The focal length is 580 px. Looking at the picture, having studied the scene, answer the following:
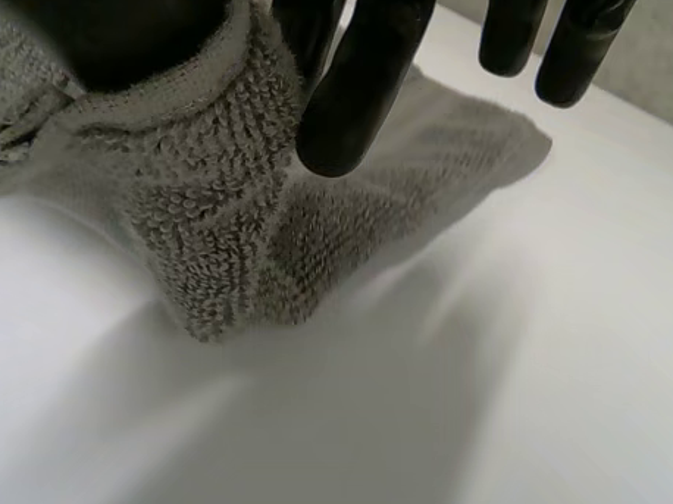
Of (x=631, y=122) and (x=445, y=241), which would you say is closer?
(x=445, y=241)

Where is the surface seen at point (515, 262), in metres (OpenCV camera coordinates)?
(0.114, 0.006, 0.372)

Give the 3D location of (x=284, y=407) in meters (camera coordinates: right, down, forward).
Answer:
(-0.024, 0.071, 0.267)

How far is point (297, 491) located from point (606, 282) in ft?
0.830

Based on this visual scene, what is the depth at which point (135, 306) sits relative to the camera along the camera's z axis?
0.914 ft

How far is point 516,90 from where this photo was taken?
0.532 m

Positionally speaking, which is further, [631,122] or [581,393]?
[631,122]

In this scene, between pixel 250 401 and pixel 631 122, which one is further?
pixel 631 122

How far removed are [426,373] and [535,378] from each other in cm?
6.4

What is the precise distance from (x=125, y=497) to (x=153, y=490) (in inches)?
0.41

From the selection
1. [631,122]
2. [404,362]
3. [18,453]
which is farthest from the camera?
[631,122]

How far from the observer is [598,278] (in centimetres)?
38.6

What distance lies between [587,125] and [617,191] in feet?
0.299

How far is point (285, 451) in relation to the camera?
254 mm

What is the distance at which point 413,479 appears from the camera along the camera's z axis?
0.262 metres

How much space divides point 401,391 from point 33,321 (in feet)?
0.576

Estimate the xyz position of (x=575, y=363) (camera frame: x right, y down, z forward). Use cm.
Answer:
(13.6, 6.3, 33.2)

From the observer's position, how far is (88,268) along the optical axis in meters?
0.285

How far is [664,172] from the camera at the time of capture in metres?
0.507

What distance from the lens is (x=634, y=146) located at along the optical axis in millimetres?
523

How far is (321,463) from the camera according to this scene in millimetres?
255

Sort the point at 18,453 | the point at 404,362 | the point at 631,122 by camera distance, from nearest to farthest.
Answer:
the point at 18,453, the point at 404,362, the point at 631,122

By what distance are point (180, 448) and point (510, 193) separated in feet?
0.947
